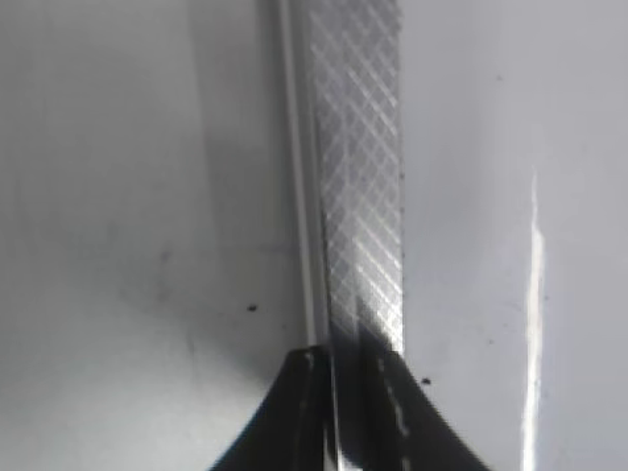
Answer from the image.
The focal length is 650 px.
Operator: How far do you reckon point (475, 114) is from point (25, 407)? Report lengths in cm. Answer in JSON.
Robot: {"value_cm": 9.5}
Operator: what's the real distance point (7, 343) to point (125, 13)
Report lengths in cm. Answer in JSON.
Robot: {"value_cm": 5.9}
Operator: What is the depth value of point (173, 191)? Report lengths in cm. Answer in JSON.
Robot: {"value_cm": 11.1}
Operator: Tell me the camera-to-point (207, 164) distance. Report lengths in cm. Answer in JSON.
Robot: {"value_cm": 11.1}
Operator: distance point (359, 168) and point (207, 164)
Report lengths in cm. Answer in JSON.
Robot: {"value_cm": 2.6}
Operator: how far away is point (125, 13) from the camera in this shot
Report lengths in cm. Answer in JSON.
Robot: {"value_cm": 9.9}
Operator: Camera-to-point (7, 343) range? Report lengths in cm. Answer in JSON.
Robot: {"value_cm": 11.2}
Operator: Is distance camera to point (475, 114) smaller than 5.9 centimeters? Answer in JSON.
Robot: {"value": false}
